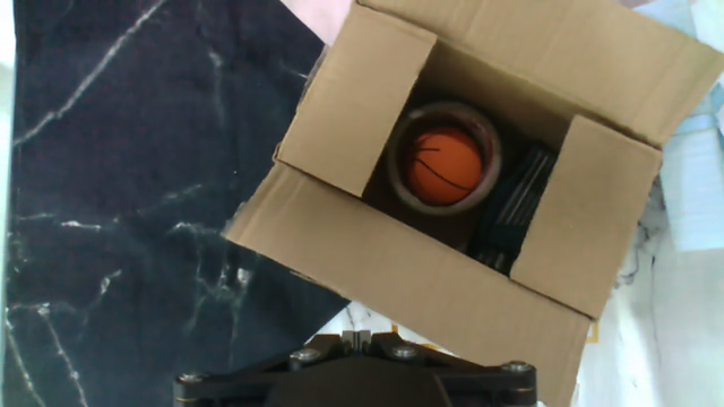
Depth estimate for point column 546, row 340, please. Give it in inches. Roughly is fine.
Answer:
11 inches
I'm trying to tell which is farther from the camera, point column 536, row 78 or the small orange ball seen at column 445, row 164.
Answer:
the small orange ball seen at column 445, row 164
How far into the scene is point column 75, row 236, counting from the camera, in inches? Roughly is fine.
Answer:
17 inches
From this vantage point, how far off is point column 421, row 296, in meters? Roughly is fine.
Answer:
0.29 meters
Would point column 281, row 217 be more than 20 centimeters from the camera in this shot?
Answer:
yes
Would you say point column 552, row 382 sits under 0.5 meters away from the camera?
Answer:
yes
